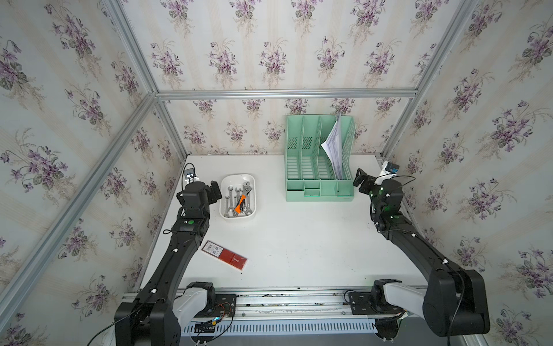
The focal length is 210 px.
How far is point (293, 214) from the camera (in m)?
0.994
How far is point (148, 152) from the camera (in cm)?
94.7
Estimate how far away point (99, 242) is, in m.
0.678
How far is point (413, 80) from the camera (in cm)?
94.9
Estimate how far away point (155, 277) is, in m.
0.443
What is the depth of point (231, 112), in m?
1.072
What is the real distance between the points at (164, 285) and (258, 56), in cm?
85.8
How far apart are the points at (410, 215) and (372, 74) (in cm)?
69.6
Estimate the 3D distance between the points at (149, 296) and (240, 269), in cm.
44.5
